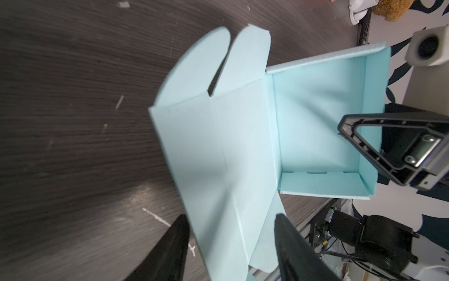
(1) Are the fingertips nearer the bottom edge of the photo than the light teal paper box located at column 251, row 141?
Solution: Yes.
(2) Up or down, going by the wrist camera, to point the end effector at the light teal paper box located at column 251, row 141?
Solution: Go up.
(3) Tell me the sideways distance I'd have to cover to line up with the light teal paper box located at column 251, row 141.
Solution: Maybe 0.023 m to the right.
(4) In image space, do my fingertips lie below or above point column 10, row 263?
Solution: In the picture, the fingertips are above point column 10, row 263.
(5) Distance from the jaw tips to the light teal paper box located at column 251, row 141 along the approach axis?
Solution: Around 0.075 m forward.
